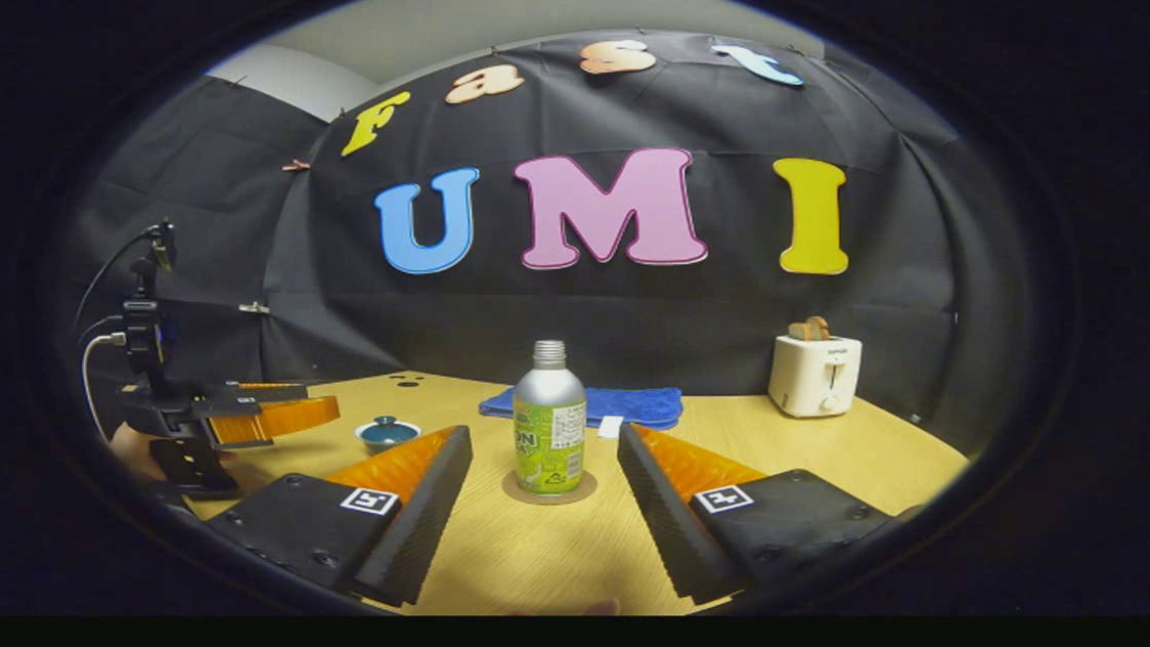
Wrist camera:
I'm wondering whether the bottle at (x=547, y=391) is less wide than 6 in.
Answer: yes
